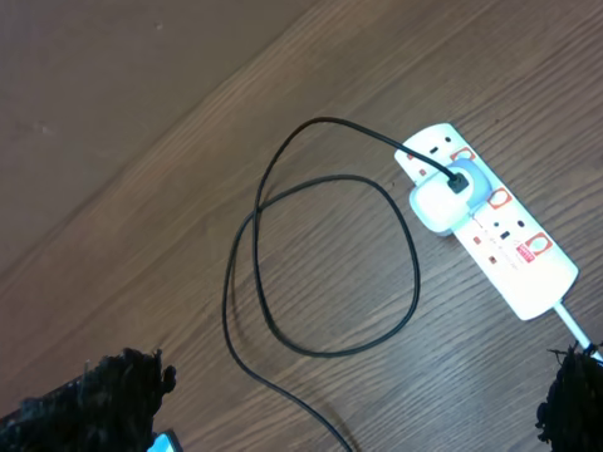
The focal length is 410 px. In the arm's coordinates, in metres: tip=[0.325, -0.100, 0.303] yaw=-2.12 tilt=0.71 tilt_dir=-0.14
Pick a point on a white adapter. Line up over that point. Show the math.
White adapter: at (437, 205)
Going straight down, the gripper lands at: (469, 328)
Gap right in the picture: about -0.018 m
Gap up in the picture: about 0.108 m
Picture right, in the arm's axes = (cos(yaw), sin(yaw)) = (cos(-2.12), sin(-2.12)) = (-0.522, -0.853)
Picture up, in the arm's axes = (-sin(yaw), cos(yaw)) = (0.853, -0.522)
Move = gap right * picture right + gap up * picture up = -0.018 * (-0.522, -0.853) + 0.108 * (0.853, -0.522) = (0.102, -0.041) m
New position = tip + move = (0.325, -0.100) + (0.102, -0.041) = (0.427, -0.141) m
Length of the move = sqrt(0.102^2 + (-0.041)^2) = 0.110 m
Already lined up (within 0.02 m)? 0.110 >= 0.02, so no
